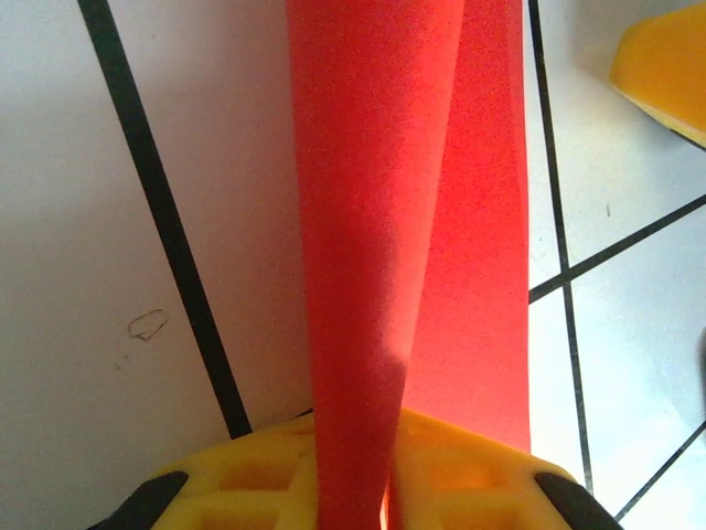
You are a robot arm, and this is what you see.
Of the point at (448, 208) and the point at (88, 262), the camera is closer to the point at (88, 262).
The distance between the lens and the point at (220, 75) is 73 millimeters.
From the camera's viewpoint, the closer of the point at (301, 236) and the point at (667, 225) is the point at (301, 236).
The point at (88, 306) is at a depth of 67 millimeters.
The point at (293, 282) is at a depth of 84 millimeters.
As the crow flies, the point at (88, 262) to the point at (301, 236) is 36 millimeters.
